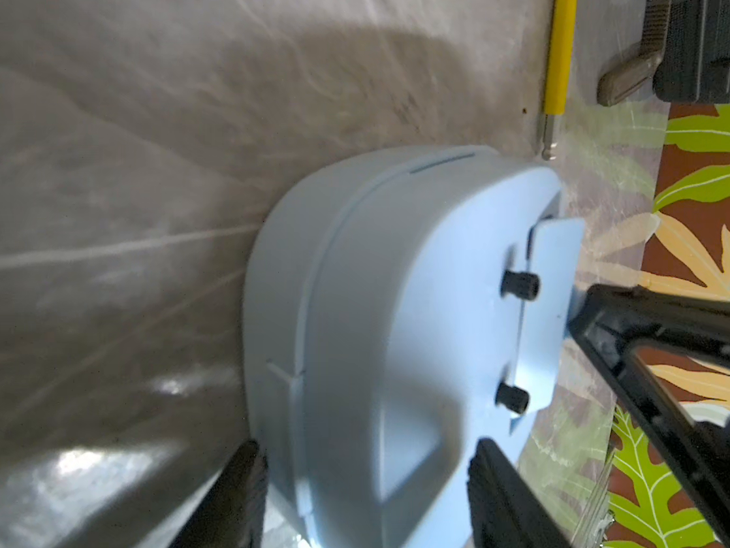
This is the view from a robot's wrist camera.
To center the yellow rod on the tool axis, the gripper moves 3 inches to the right and 2 inches up.
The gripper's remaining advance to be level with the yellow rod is 6 inches.
